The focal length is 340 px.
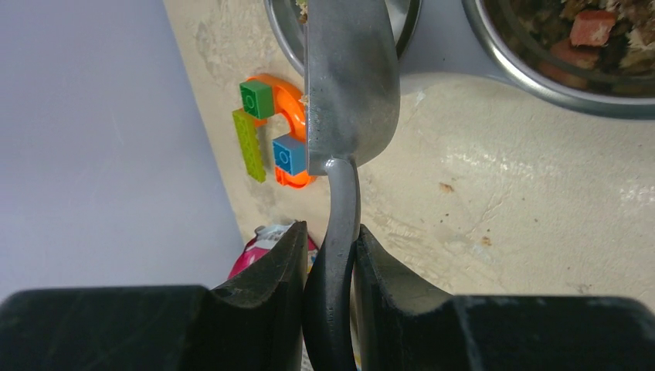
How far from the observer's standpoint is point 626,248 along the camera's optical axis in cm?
18.9

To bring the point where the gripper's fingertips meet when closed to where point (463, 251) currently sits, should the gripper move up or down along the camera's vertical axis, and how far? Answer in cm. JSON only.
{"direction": "down", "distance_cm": 2.5}

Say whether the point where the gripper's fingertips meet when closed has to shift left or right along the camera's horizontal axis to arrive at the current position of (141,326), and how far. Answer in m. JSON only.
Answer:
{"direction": "left", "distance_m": 0.016}

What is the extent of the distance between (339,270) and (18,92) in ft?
1.852

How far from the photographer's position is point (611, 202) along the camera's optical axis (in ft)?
0.604

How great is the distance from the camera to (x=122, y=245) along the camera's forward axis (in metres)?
0.591

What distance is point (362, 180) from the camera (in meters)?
0.332

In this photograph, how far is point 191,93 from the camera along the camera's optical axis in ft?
1.957

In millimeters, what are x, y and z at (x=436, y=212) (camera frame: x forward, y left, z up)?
(280, -86, -18)

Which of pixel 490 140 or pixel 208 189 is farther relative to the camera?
pixel 208 189

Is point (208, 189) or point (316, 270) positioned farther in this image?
point (208, 189)

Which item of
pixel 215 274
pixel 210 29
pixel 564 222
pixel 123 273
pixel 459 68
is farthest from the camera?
pixel 215 274

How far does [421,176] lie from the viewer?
0.275 metres

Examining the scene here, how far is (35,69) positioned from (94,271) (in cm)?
32.8

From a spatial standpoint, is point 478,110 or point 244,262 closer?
point 478,110

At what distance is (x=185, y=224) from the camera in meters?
0.661

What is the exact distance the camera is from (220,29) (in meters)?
0.403

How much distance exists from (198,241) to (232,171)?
0.209 metres

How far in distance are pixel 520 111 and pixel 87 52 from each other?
57.3 centimetres

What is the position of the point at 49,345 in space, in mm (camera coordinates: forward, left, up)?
(30, 26, -14)

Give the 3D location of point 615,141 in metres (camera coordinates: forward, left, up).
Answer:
(0.171, -0.146, 0.025)

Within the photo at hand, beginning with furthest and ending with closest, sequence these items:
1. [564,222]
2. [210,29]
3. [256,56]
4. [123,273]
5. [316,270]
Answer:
[123,273] > [210,29] > [256,56] > [564,222] > [316,270]

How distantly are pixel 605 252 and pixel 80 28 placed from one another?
2.126 ft

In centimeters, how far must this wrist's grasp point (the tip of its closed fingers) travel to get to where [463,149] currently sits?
14.0

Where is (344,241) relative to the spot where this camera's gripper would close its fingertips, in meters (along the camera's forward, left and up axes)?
(-0.028, -0.006, 0.008)

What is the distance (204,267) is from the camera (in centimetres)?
71.8

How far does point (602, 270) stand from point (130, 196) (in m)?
0.641
